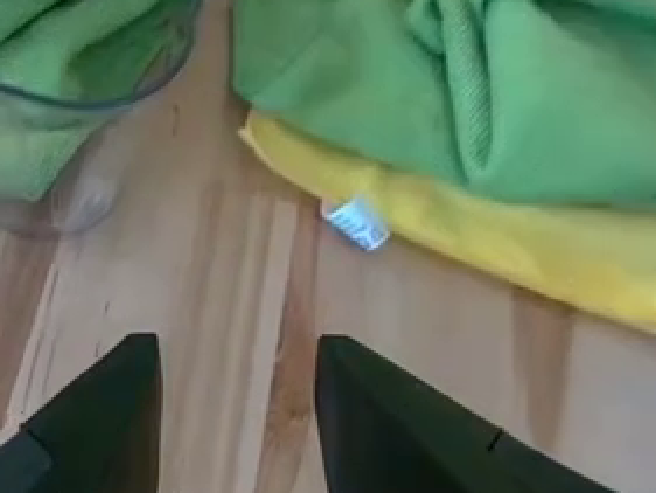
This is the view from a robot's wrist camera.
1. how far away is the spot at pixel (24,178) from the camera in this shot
The camera is 25.2 cm from the spot at pixel (24,178).
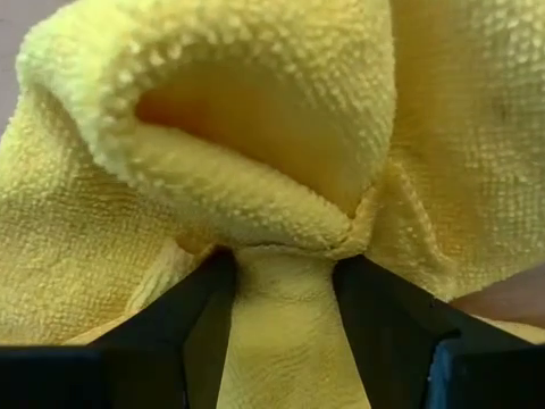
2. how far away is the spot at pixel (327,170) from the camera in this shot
The camera is 8.3 cm from the spot at pixel (327,170).
